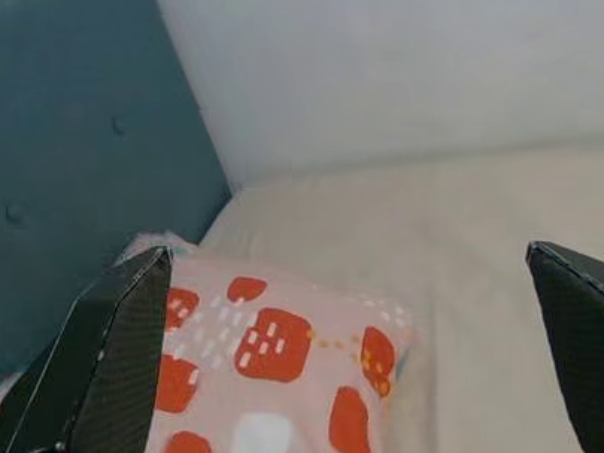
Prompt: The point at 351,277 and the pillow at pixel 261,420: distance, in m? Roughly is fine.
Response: About 0.34 m apart.

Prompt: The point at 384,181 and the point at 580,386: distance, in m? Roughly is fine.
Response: About 0.87 m apart.

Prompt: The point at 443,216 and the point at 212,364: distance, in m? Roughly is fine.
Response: About 0.46 m apart.

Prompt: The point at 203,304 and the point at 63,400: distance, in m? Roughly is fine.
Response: About 0.54 m apart.

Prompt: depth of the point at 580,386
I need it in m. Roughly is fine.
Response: The depth is 0.09 m.

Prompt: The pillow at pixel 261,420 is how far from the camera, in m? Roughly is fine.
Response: Roughly 0.49 m from the viewpoint.

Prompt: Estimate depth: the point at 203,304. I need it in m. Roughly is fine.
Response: Approximately 0.60 m.

